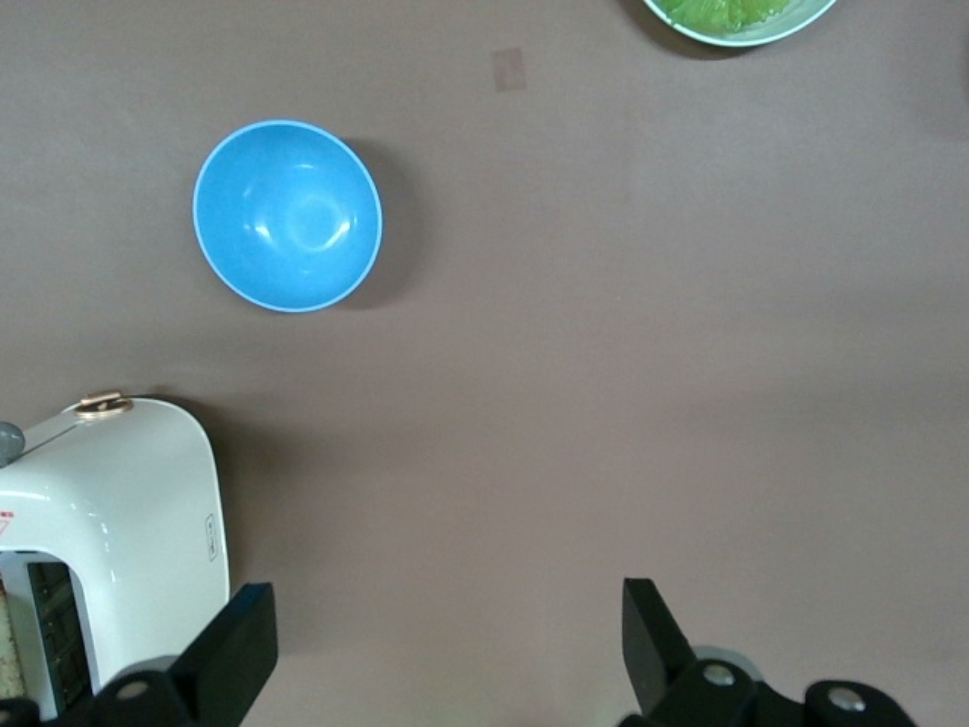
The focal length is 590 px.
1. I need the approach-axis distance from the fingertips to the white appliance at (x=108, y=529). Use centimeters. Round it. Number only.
20
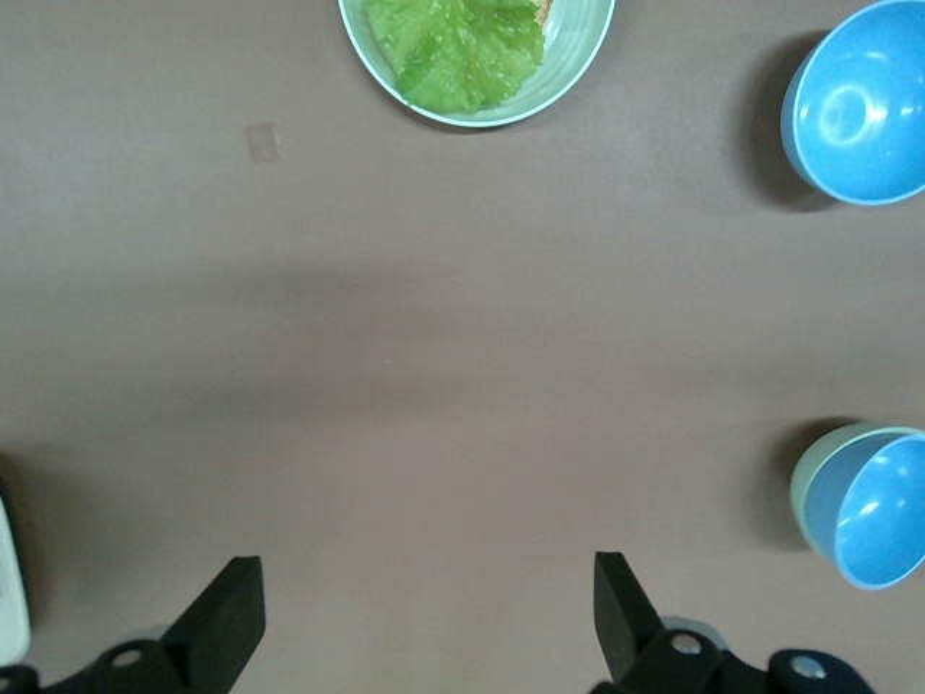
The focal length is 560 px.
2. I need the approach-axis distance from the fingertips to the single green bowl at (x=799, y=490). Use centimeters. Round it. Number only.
31
